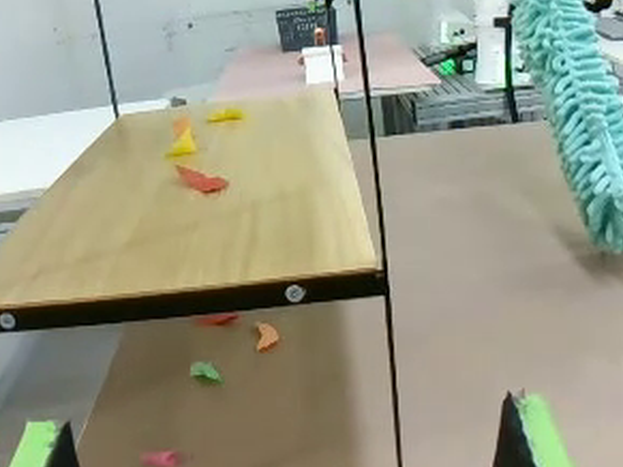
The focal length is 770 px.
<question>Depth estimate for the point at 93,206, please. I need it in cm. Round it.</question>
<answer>45 cm</answer>
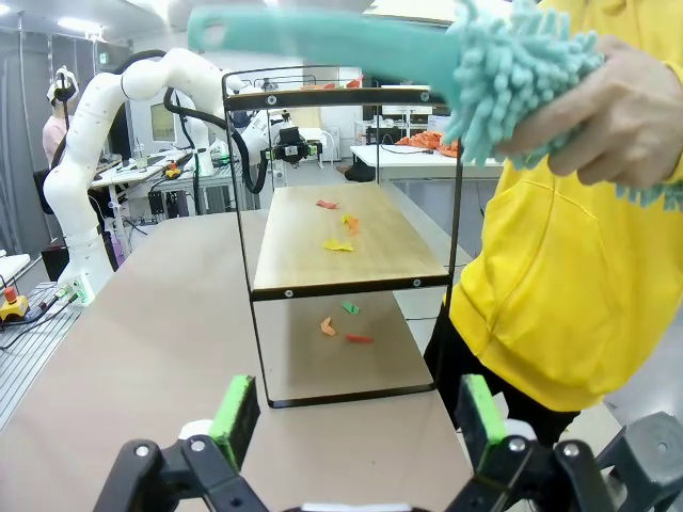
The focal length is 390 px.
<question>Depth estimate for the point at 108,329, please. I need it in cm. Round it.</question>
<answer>67 cm</answer>
